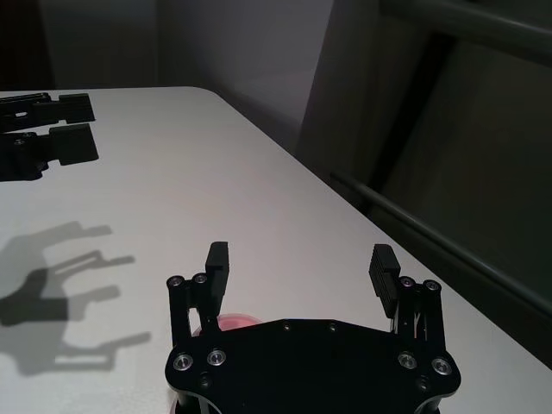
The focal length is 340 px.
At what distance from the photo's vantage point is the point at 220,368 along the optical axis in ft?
0.337

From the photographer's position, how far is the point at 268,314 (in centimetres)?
30.0

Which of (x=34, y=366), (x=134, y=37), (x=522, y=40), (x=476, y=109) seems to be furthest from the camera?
(x=134, y=37)

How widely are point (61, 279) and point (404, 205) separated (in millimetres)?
795

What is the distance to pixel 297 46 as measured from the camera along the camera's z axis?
0.533 metres

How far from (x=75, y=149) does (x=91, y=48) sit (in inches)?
27.39

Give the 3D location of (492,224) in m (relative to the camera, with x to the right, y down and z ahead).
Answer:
(0.470, 0.030, 0.741)

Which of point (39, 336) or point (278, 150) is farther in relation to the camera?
point (278, 150)

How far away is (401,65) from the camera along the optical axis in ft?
2.376

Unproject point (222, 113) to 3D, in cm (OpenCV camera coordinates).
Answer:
(-10.0, -17.6, 61.4)

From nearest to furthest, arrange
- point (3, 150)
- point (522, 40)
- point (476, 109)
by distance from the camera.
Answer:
point (3, 150)
point (522, 40)
point (476, 109)

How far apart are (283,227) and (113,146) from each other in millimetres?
259

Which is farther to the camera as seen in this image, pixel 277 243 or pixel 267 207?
pixel 267 207

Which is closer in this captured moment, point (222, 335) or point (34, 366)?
point (222, 335)

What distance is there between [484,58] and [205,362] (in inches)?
30.87

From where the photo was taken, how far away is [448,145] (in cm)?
75.8

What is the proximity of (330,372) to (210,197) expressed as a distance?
33.3 cm

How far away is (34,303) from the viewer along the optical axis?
263mm

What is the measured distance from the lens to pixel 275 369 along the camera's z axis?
0.337 feet

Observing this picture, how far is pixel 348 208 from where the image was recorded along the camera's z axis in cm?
45.7

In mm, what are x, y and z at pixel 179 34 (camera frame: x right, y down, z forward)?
(-222, -398, 763)

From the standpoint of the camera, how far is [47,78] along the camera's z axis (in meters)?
0.695

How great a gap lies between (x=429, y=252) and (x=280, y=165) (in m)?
0.560
